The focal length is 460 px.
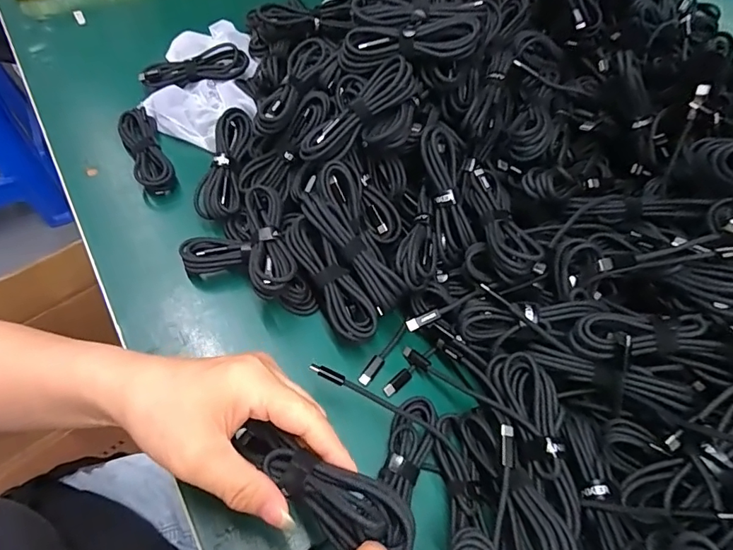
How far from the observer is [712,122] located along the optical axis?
375mm

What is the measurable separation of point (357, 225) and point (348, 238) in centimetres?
2.6

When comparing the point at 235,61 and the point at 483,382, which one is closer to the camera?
the point at 483,382

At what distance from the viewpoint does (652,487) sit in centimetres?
30.3

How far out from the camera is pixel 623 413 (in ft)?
1.128

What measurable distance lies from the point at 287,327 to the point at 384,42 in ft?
0.834

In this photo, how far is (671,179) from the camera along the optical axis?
16.26 inches

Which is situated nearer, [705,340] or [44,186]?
[705,340]

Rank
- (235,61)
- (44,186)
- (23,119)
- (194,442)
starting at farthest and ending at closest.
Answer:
1. (44,186)
2. (23,119)
3. (235,61)
4. (194,442)

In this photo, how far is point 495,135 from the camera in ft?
1.443

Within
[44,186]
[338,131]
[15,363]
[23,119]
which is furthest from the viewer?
[44,186]

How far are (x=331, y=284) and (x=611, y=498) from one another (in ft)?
0.747

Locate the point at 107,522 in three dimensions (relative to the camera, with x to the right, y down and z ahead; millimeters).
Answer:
(-224, 214, 378)

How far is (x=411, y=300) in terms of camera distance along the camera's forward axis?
1.230ft

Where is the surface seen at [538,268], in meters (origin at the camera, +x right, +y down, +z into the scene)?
(0.128, -0.005, 0.359)

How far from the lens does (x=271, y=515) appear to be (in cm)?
21.8

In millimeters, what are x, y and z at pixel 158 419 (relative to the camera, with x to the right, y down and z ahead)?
(-101, 70, 216)

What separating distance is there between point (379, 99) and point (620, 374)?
27.3cm

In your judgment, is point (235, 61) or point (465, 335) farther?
point (235, 61)

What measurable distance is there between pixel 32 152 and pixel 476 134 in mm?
1149

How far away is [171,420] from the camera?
0.704ft

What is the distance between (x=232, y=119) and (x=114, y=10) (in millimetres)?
361

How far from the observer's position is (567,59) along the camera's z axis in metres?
0.466
